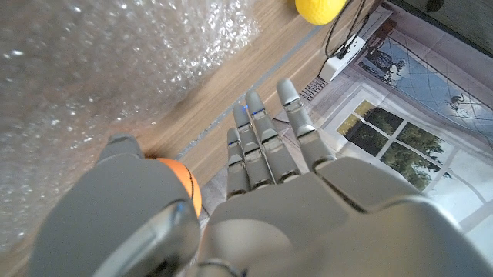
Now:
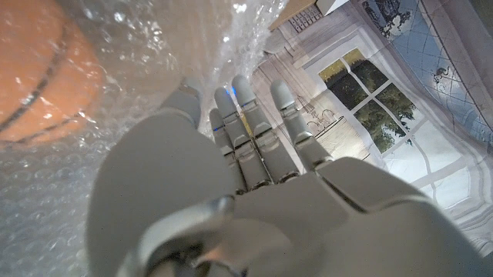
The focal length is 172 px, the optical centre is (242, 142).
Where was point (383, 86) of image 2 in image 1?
[400, 127]
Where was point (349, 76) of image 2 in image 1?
[365, 126]
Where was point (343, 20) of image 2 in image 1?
[345, 81]
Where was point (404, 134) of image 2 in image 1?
[438, 168]
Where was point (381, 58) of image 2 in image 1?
[390, 102]
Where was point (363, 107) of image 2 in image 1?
[387, 150]
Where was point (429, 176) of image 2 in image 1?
[486, 206]
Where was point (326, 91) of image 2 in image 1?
[347, 144]
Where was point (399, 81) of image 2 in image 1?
[415, 118]
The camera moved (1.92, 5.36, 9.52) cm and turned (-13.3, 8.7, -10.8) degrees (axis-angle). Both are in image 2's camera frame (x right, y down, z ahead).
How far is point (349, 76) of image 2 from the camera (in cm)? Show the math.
Same point in image 1: (365, 126)
Lens distortion: small, but non-square pixels can throw off triangulation
Estimated depth: about 45.6 cm
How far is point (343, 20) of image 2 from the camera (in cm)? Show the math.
Same point in image 1: (345, 81)
Lens distortion: small, but non-square pixels can throw off triangulation
Estimated depth: about 49.4 cm
